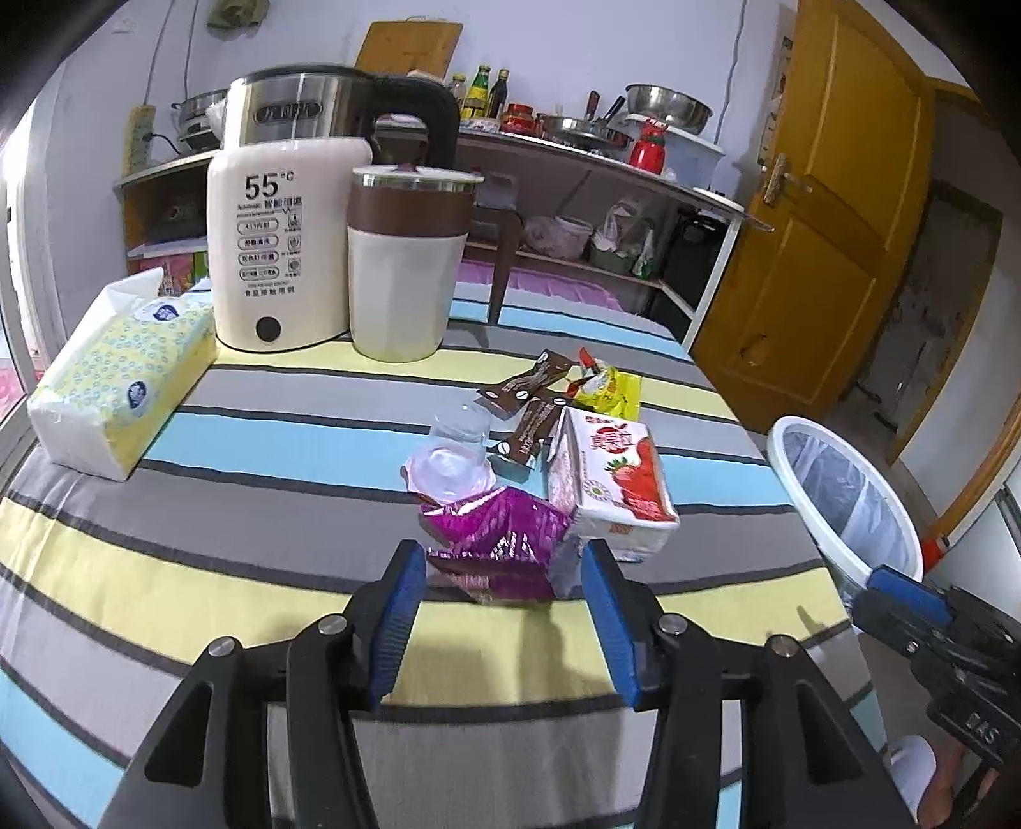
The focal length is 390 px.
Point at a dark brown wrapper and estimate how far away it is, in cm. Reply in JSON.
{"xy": [551, 366], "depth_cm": 29.2}
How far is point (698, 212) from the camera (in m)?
1.095
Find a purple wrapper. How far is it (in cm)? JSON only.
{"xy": [505, 534], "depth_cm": 13.7}
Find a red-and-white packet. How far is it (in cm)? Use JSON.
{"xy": [604, 473], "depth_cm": 18.0}
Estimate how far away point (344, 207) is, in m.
0.217
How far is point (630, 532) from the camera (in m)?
0.166
